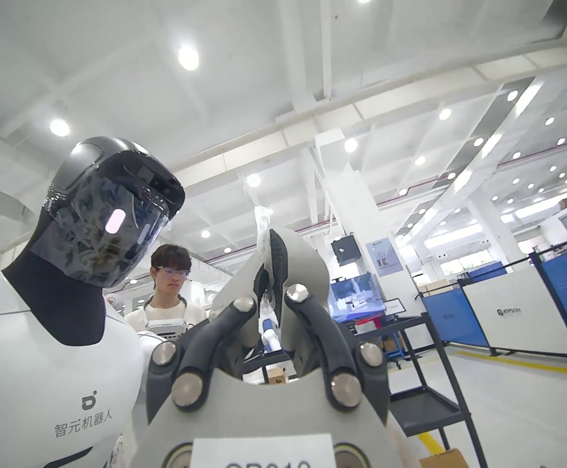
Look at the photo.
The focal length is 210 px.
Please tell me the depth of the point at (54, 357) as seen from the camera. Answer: I'd say 10 in.
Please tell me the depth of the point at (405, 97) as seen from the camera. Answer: I'd say 130 in.
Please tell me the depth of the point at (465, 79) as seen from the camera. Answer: I'd say 123 in.
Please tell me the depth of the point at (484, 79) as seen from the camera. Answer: I'd say 119 in.
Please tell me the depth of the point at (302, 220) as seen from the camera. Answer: I'd say 240 in.
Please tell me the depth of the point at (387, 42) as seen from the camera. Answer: I'd say 128 in.
